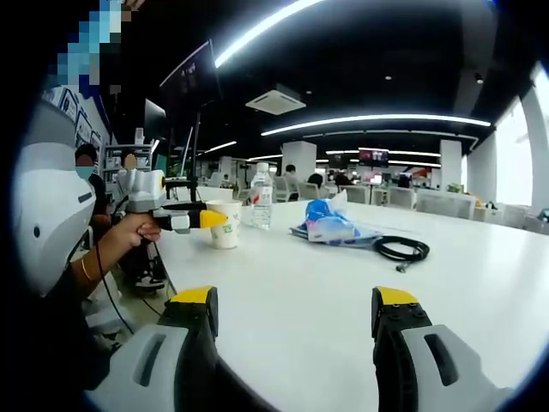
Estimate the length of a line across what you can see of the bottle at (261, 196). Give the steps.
Physical span ≈ 5.9 cm
Opposite edges: (250, 196), (272, 196)
Span in the image = 272 − 250 = 22 px
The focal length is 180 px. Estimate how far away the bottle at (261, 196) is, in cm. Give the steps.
Depth = focal length × physical span / span in the image = 180 × 5.9 / 22 = 48.3 cm
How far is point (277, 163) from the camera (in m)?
5.220
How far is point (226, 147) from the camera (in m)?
5.064
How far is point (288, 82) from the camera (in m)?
2.998
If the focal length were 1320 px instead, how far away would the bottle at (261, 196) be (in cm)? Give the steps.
Depth = focal length × physical span / span in the image = 1320 × 5.9 / 22 = 354.0 cm
